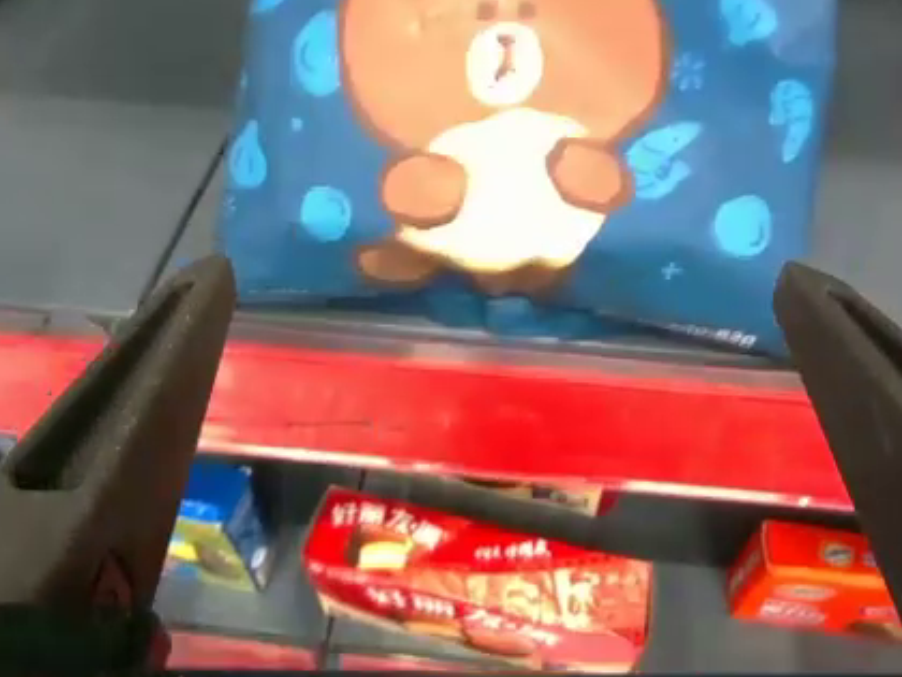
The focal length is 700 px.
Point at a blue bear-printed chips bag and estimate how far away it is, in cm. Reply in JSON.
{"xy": [533, 82], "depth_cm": 18.3}
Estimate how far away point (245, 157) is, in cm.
20.4
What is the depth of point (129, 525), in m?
0.08
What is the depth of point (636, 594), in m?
0.48
